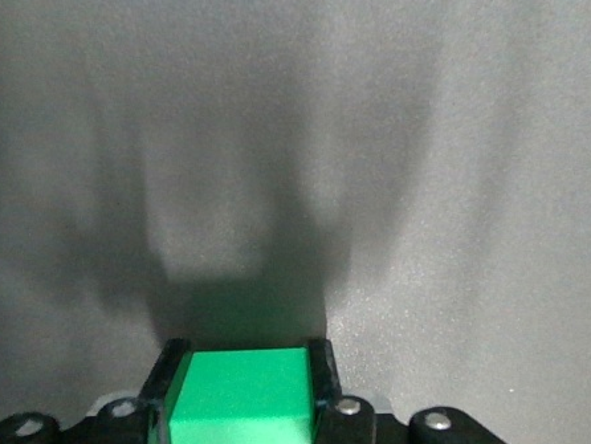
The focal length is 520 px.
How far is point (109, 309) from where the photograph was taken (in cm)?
15.7

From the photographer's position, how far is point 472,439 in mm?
107

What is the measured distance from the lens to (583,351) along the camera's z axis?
6.68 inches

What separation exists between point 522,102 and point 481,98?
0.037 ft

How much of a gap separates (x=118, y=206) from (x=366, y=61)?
0.08 meters

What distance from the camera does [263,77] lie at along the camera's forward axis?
131mm

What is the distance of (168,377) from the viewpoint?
13.7cm

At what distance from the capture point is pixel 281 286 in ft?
0.51

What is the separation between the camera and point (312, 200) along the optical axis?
0.14 m

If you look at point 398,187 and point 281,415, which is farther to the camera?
point 398,187

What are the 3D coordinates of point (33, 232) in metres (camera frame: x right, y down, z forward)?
(-0.075, 0.003, 0.146)

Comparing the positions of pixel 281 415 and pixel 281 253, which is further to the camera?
pixel 281 253

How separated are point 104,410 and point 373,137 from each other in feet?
0.31

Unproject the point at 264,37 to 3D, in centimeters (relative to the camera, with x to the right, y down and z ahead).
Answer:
(-0.8, -4.7, 12.7)

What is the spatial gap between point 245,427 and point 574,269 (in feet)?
0.35

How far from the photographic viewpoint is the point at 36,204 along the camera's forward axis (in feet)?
0.47

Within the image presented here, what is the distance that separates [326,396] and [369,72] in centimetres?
8.2

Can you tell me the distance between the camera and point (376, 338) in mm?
165

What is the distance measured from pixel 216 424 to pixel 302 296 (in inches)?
1.89

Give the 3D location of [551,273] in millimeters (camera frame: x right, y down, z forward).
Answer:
(78, 16, 158)

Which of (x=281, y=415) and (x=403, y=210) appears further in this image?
(x=403, y=210)
